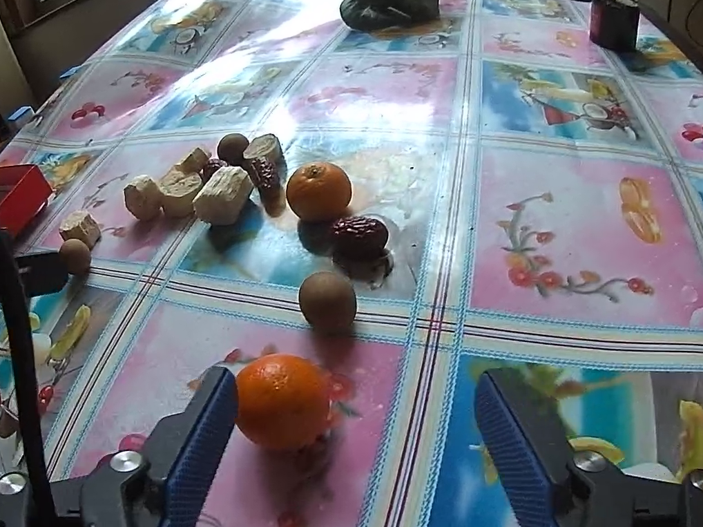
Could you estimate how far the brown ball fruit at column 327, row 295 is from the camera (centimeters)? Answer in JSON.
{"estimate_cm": 17.0}

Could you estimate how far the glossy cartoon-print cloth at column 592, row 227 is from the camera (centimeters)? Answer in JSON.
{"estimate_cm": 19.5}

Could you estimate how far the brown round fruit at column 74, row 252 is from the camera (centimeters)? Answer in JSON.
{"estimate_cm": 22.2}

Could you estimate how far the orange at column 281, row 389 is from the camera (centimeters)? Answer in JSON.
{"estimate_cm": 13.2}

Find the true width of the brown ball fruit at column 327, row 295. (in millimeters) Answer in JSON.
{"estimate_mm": 23}

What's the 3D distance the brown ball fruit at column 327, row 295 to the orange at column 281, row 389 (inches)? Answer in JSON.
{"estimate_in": 1.9}

